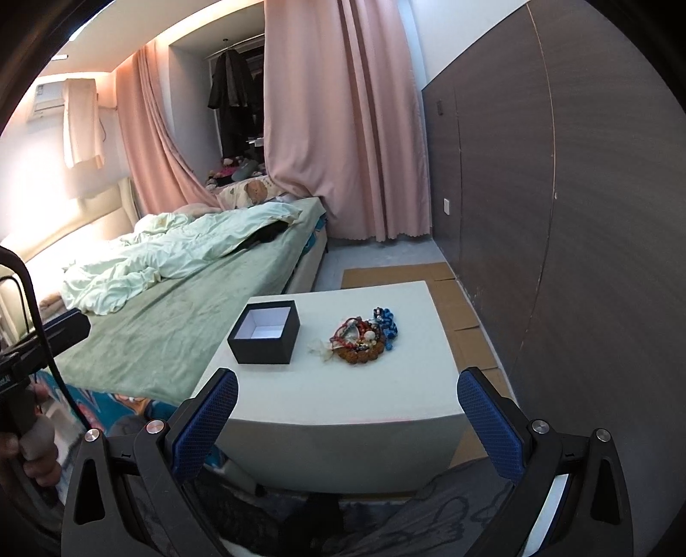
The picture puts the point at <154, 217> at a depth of 1.38 metres.
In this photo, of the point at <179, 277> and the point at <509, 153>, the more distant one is the point at <179, 277>.
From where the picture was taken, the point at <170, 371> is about 0.44 metres away.
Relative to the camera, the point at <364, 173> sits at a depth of 1.71 metres.
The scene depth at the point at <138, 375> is 0.43 metres.
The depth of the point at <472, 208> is 1.06 metres.
